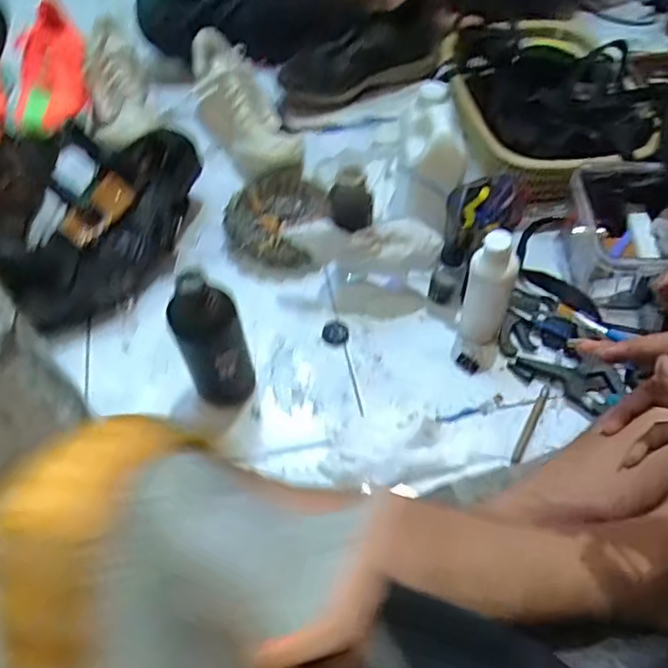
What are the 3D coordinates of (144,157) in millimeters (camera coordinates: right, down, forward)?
(-243, -226, 745)

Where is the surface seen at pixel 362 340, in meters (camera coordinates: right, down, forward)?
(0.035, 0.008, 0.697)

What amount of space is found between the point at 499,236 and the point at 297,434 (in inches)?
11.60

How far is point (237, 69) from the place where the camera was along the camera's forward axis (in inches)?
32.85

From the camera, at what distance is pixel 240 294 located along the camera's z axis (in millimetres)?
728

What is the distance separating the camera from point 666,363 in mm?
352

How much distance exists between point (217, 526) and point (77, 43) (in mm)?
1021

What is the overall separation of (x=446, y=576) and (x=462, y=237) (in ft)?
1.24

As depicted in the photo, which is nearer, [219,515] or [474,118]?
[219,515]

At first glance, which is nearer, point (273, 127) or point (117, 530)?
point (117, 530)

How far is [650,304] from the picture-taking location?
69.1cm

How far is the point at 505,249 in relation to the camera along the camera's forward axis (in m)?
0.58

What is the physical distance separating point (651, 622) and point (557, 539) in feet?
0.32

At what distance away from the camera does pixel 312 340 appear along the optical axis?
69.8 cm

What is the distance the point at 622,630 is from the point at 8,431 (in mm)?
538

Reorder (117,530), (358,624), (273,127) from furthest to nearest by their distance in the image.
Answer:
(273,127) > (117,530) > (358,624)

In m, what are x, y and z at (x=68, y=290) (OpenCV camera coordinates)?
(-0.315, -0.052, 0.690)

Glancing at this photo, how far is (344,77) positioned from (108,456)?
0.83m

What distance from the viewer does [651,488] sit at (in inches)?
19.90

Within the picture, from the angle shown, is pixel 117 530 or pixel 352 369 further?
pixel 352 369

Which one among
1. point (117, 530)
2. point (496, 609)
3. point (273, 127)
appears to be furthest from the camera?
point (273, 127)

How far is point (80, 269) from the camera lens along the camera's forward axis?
0.70 meters

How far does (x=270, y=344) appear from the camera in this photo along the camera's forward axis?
27.20 inches
